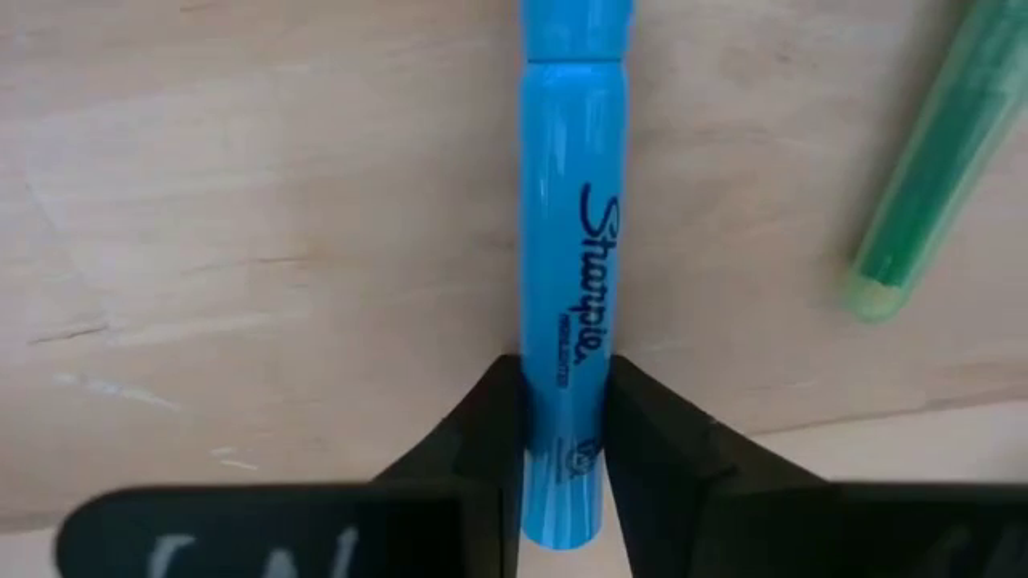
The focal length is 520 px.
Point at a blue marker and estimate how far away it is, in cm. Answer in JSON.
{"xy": [575, 29], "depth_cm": 6.9}
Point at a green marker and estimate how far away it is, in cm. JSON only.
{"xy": [969, 113], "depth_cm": 8.5}
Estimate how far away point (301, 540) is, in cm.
3.6
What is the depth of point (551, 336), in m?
0.084
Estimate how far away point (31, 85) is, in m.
0.090
